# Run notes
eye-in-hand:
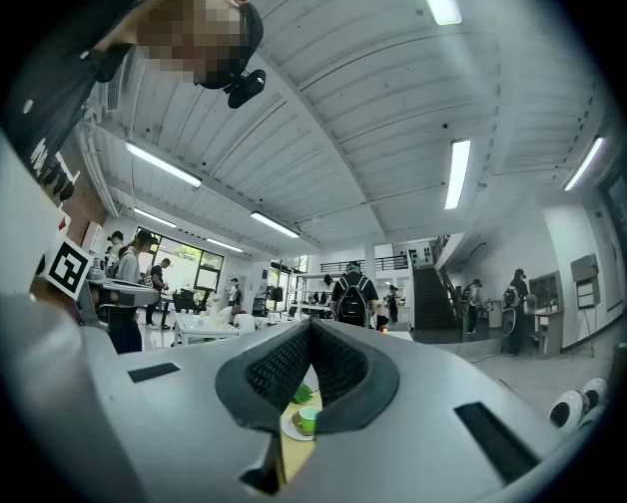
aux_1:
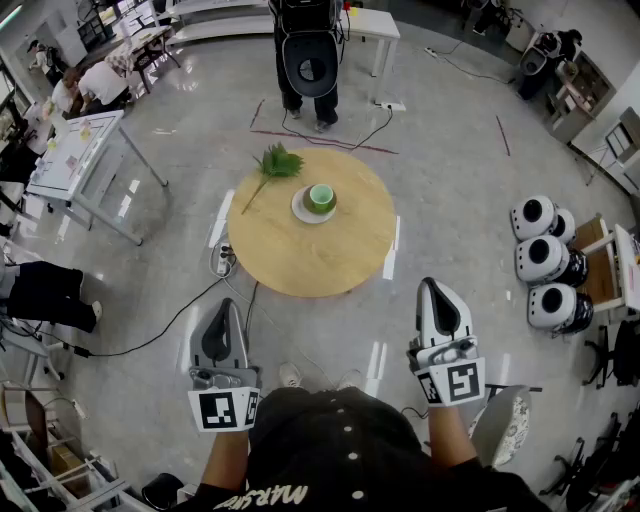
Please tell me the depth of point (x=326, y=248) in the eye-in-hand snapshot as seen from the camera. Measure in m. About 4.29 m.
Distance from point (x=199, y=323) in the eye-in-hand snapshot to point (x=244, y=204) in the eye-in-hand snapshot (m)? About 2.02 m.
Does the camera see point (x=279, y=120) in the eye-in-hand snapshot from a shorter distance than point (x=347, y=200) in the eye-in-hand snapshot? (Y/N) Y.
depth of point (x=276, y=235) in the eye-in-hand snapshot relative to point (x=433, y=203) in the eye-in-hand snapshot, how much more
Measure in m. About 1.81 m.
